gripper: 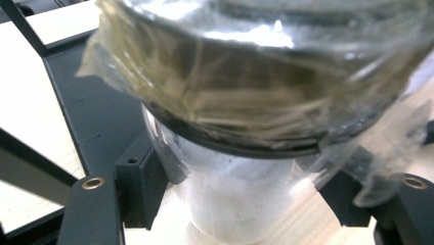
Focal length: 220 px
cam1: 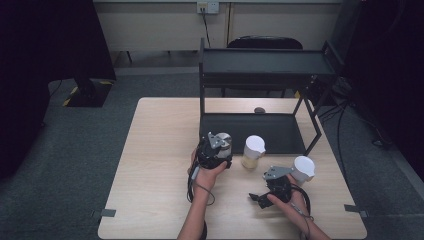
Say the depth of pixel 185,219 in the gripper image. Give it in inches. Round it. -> 7 in.
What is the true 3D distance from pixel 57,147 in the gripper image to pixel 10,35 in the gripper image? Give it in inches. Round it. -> 9 in.
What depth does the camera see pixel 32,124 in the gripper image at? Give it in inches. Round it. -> 8 in.
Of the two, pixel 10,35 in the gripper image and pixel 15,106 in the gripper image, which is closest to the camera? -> Pixel 15,106 in the gripper image.
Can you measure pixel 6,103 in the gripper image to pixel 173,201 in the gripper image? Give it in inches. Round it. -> 8 in.
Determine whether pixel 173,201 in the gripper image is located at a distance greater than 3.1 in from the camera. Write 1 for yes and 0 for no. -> 1
